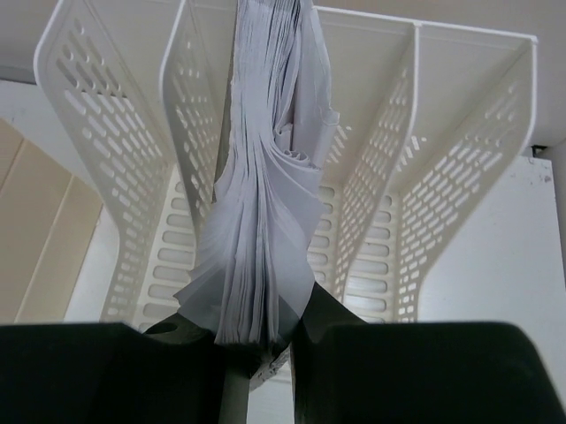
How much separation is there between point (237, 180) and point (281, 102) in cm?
2.5

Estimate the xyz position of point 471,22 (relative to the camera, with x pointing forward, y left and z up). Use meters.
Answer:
(0.338, -0.183, 0.188)

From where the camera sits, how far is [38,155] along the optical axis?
33.6cm

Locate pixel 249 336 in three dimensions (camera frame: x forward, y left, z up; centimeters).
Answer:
(8.1, 0.8, -2.8)

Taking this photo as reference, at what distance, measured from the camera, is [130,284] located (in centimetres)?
39.9

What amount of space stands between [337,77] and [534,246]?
388mm

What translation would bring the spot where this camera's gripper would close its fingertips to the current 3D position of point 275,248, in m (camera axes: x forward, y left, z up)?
(-0.065, -0.003, 0.011)

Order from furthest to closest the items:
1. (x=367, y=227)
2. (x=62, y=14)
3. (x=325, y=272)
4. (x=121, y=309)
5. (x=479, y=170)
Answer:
(x=325, y=272) > (x=121, y=309) > (x=367, y=227) > (x=479, y=170) > (x=62, y=14)

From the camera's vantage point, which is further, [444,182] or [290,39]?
[444,182]

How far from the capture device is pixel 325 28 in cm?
23.6

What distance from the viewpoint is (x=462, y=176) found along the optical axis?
0.30 m

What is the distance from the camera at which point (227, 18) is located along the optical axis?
24.0cm

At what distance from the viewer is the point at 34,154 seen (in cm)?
33.0

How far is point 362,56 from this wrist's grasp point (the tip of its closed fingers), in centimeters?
18.1

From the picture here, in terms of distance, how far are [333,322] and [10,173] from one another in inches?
13.71

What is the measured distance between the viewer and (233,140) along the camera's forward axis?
0.290 feet

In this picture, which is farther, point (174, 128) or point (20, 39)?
point (20, 39)

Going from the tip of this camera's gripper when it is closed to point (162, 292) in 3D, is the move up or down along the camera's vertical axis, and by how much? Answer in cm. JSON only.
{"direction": "down", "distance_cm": 7.8}

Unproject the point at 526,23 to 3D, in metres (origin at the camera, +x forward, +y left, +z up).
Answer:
(0.333, -0.233, 0.184)

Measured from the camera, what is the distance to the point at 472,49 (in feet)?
0.78

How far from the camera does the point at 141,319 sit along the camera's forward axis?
422 mm

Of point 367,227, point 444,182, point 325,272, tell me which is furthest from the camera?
point 325,272

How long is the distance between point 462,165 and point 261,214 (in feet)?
0.92

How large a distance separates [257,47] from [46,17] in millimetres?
487

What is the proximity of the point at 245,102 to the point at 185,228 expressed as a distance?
0.39m

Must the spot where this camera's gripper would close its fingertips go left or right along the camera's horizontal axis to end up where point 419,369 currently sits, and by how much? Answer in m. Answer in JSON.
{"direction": "right", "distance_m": 0.017}
